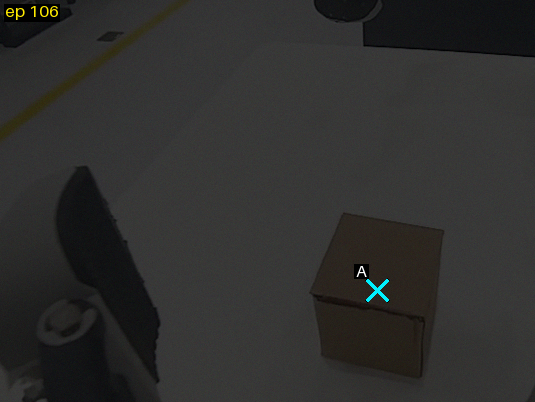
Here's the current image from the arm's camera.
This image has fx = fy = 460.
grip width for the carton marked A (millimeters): 84
